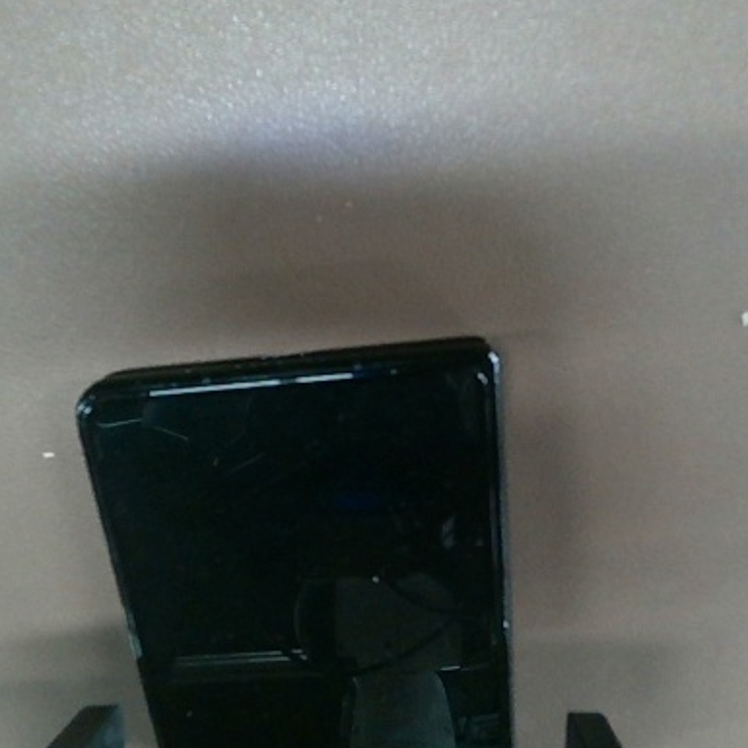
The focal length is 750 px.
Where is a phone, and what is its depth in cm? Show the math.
Location: (304, 506)
Endpoints: (132, 643), (507, 627)
Apparent span = sqrt((507 - 132)**2 + (643 - 627)**2) = 375 px
Real span ~ 6.9 cm
Depth = focal length * real span / apparent span = 750 * 6.9 / 375 = 13.8 cm
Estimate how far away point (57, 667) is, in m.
0.153
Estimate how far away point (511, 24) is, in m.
0.115
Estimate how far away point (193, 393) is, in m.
0.122
